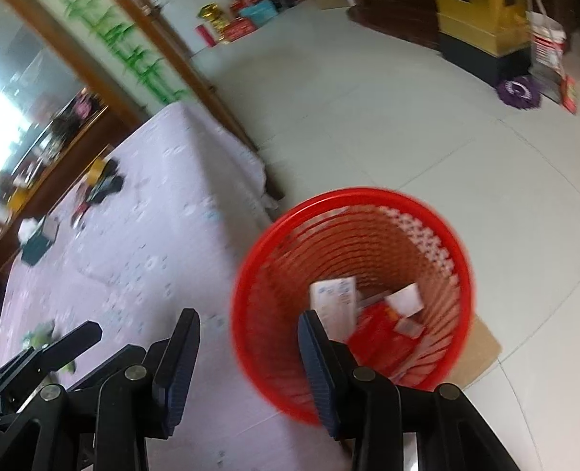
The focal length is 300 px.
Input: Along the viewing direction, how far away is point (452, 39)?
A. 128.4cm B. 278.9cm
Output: A
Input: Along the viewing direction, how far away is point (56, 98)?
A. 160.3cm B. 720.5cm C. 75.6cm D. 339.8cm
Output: C
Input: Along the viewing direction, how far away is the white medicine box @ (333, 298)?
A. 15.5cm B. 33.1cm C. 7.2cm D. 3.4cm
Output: B
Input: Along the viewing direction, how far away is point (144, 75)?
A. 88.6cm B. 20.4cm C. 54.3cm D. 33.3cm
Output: A
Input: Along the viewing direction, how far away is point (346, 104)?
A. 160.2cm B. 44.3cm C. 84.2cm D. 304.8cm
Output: A
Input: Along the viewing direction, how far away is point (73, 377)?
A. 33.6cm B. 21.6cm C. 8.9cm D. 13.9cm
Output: A
